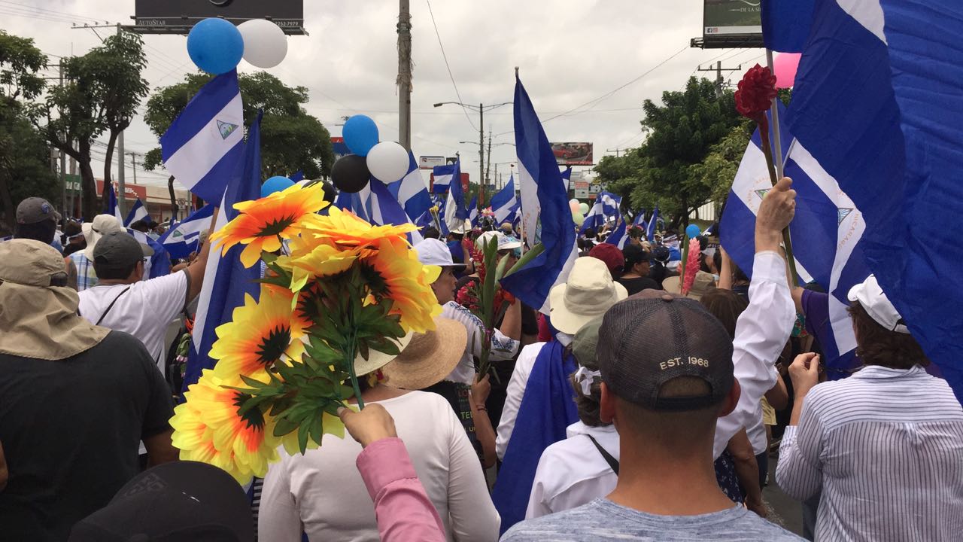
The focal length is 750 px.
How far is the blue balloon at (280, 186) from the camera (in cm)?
631.6
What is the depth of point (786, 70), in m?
4.047
